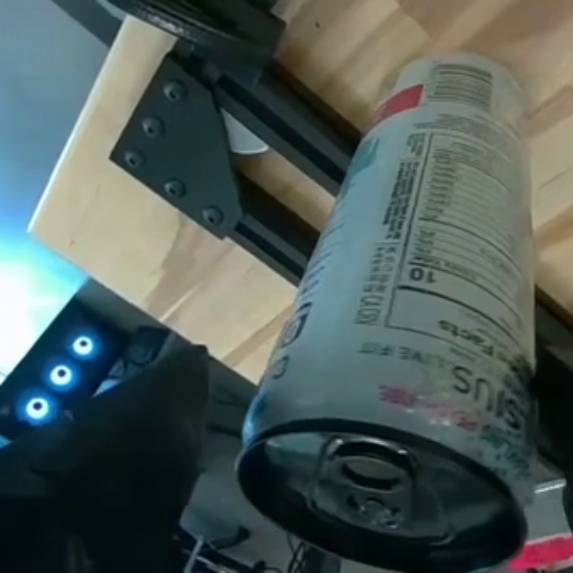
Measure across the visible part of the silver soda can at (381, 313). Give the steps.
Actual span ≈ 5.2 cm
Edges: (294, 313), (533, 313)
Span in the image = 533 − 294 = 239 px
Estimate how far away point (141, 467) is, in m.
0.07
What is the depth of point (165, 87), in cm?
20.6
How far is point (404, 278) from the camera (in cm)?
11.0
